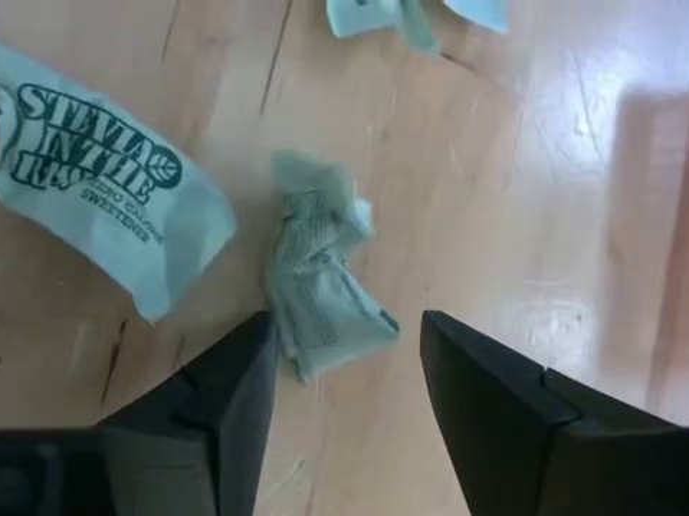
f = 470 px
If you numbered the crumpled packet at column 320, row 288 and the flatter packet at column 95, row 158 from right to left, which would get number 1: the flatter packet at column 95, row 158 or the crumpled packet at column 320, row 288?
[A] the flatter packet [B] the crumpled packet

[B] the crumpled packet

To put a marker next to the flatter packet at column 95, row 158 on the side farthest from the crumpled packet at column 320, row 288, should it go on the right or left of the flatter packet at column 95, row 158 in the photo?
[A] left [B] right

[A] left

